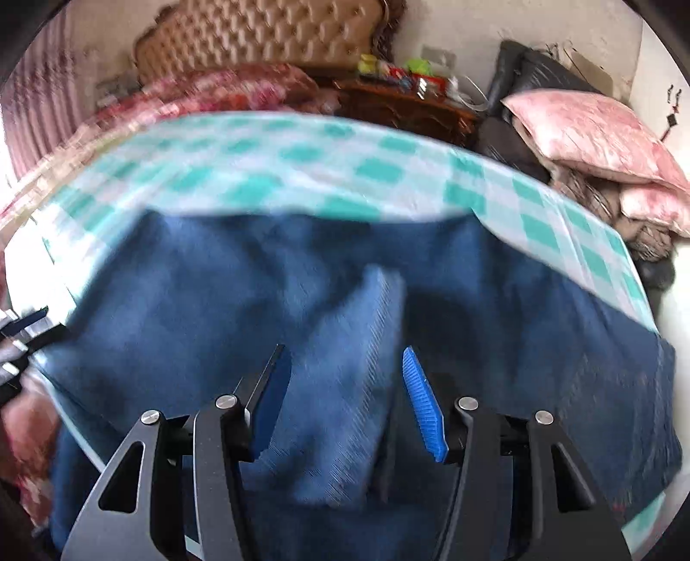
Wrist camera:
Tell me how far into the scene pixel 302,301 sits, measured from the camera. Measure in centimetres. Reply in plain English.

About 16.7 centimeters.

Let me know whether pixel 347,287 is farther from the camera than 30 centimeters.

No

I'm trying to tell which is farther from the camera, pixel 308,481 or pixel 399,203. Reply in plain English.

pixel 399,203

